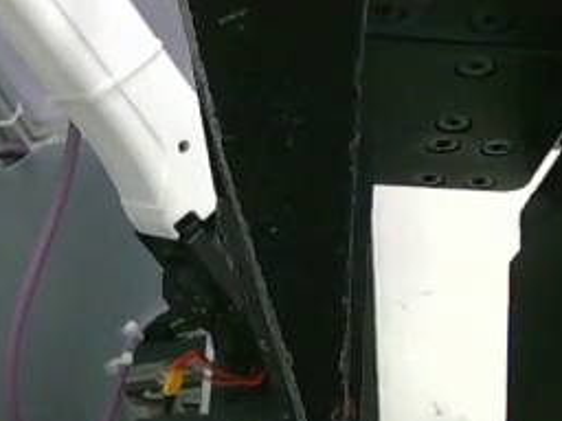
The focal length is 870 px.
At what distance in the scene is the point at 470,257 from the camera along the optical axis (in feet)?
1.849

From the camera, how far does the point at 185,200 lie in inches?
18.00

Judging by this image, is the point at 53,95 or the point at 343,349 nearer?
the point at 343,349

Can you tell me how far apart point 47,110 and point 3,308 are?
0.202m

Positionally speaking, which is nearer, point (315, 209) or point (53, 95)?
point (315, 209)

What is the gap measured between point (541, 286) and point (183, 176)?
0.327 meters

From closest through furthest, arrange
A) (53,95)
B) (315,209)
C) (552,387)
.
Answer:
(315,209) → (552,387) → (53,95)

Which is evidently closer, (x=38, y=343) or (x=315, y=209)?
(x=315, y=209)

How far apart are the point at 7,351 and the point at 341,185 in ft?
1.854

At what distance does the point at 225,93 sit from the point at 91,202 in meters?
0.625

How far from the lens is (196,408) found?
535mm

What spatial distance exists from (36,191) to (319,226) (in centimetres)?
65.9

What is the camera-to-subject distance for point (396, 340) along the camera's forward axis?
21.20 inches

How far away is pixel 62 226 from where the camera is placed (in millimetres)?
687

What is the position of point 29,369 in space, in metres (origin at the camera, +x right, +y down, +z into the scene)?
(-0.170, 0.109, 0.598)

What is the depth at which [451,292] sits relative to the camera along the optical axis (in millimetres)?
551

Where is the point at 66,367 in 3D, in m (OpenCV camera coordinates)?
(-0.143, 0.106, 0.592)

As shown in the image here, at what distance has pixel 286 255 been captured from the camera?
0.100 m

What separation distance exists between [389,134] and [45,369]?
1.631ft

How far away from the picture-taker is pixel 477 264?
55.9cm

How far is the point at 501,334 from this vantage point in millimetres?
517

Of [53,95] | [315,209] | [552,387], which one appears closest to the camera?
[315,209]

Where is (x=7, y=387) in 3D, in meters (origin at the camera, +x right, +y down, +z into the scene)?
(-0.183, 0.120, 0.593)
